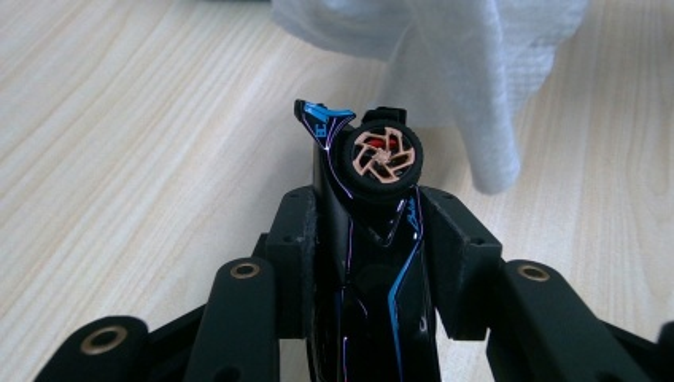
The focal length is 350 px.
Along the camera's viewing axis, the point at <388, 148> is 9 centimeters out.
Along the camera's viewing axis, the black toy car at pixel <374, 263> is 8 centimeters out.
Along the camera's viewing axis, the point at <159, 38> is 20 centimeters out.
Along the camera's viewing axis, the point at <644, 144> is 18 centimeters out.
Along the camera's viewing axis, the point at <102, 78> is 19 centimeters out.
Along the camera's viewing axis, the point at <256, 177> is 16 centimeters out.
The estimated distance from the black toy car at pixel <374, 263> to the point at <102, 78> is 19 centimeters.
